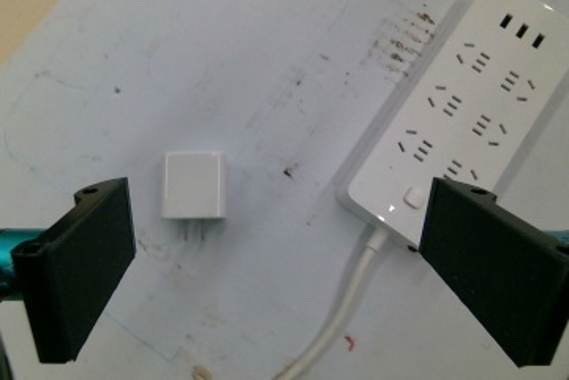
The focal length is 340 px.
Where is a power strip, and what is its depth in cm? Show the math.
Location: (459, 127)
Edges: (417, 84), (514, 153)
Apparent size = sqrt((514 - 417)^2 + (153 - 84)^2) = 119 px
True size: about 8.5 cm
Depth = focal length * true size / apparent size = 340 * 8.5 / 119 = 24.3 cm
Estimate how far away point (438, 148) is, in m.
0.247
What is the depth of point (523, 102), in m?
0.252
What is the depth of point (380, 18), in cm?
29.2
